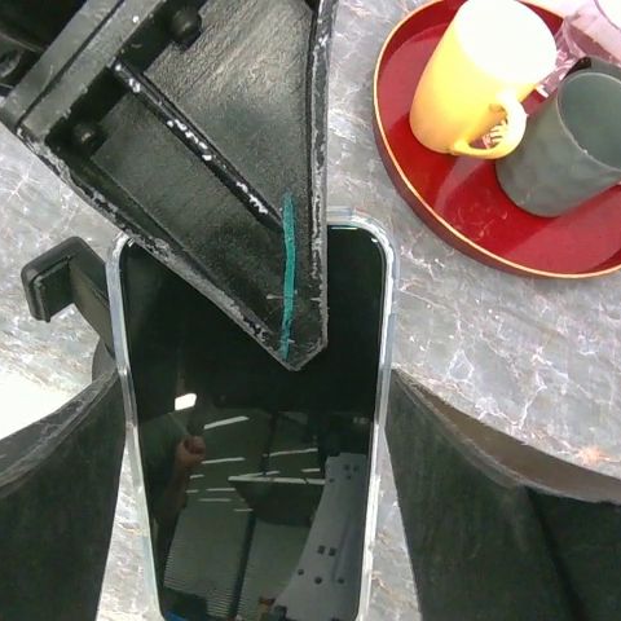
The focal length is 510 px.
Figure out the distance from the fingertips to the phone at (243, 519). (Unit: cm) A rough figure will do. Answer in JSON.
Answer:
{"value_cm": 5}
